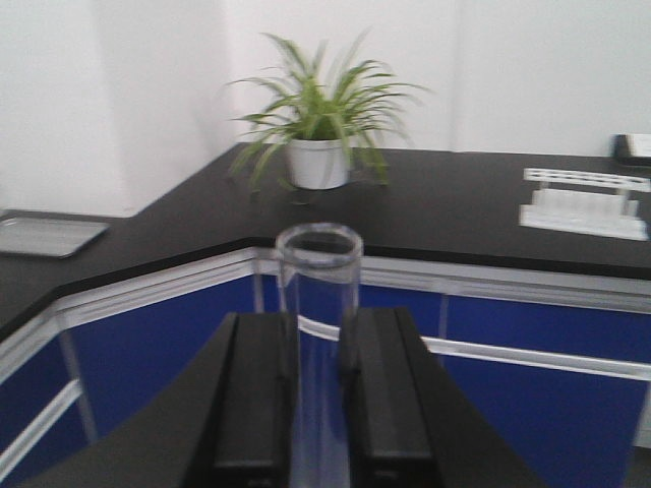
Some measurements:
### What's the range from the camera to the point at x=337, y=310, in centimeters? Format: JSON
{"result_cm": 10}

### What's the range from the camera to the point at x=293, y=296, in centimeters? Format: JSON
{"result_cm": 10}

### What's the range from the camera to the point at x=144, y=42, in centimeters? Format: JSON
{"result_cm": 110}

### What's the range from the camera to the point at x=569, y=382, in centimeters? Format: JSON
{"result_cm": 101}

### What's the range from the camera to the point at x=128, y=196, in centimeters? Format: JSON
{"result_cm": 108}

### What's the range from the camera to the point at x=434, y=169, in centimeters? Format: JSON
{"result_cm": 139}

